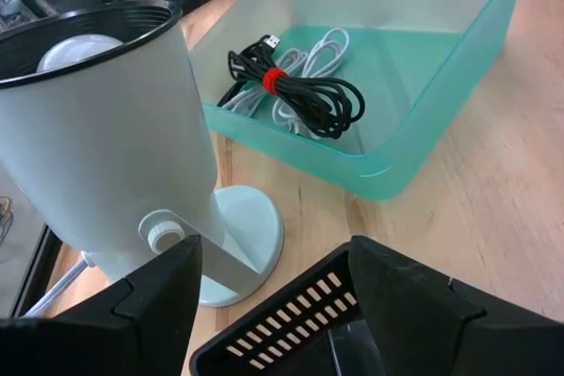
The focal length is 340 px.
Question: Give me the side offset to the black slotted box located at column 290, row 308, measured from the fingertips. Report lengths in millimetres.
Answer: 13 right

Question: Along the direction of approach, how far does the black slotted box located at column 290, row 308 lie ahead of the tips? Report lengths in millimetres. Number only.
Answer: 49

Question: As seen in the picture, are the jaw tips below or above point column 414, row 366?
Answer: above

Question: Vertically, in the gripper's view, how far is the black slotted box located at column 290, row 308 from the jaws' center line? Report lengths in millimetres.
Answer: 63 down

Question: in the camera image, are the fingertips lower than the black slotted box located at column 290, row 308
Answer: no

